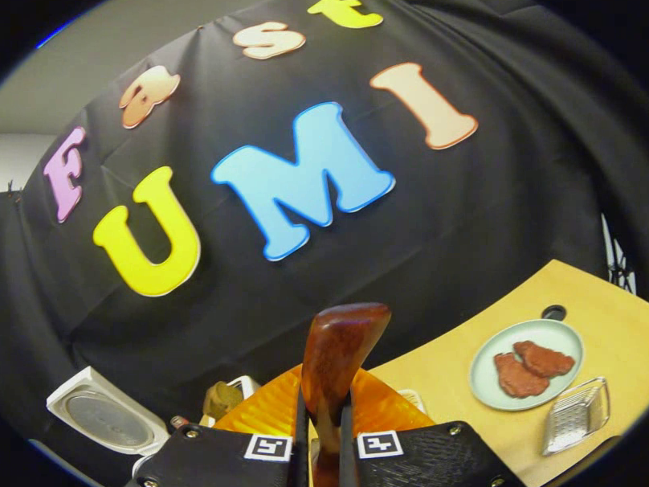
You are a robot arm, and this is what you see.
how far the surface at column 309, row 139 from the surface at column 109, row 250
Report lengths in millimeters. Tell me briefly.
Just about 637 mm.
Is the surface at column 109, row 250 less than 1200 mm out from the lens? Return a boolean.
true
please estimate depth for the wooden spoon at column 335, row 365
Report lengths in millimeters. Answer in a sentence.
It's roughly 82 mm from the lens.
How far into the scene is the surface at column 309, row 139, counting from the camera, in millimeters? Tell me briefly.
Roughly 544 mm from the viewpoint.
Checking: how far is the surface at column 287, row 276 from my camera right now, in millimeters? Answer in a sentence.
Its depth is about 577 mm.
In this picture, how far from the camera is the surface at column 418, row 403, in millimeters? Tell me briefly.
About 340 mm from the camera.
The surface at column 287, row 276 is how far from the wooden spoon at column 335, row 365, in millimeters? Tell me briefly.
Looks like 503 mm.
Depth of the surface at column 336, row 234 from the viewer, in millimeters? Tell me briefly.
Somewhere near 569 mm.
